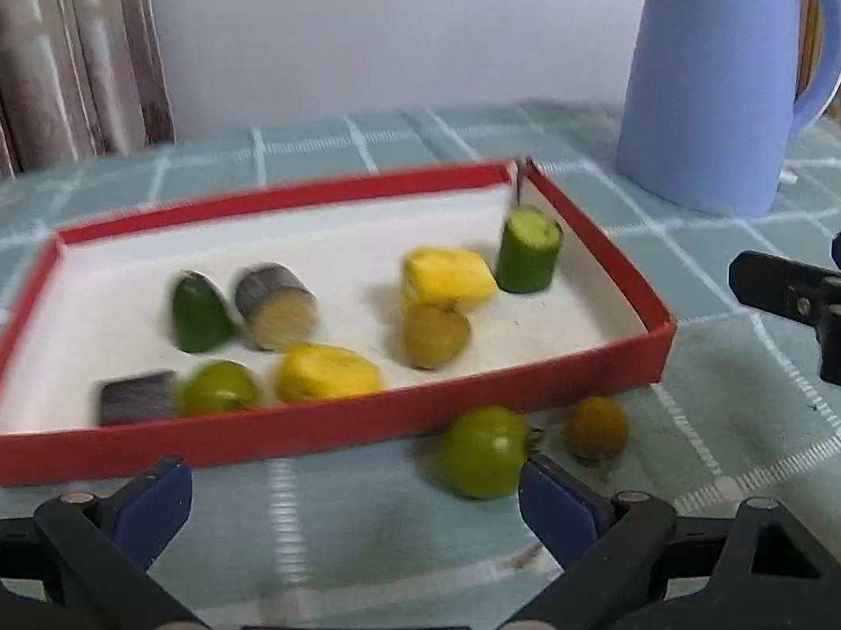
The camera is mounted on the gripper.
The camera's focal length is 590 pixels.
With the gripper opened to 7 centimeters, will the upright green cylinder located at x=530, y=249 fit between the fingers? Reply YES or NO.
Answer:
YES
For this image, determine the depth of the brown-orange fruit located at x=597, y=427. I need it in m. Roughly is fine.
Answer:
Estimated at 0.22 meters.
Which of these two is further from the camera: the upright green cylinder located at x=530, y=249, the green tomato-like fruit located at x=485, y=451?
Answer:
The upright green cylinder is further away.
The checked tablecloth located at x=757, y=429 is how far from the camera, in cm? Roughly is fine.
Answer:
It's 23 centimeters away.
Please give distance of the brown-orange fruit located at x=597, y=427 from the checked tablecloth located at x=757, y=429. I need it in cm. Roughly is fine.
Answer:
Roughly 9 centimeters.
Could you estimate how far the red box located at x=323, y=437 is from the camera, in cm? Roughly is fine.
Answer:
It's about 23 centimeters away.
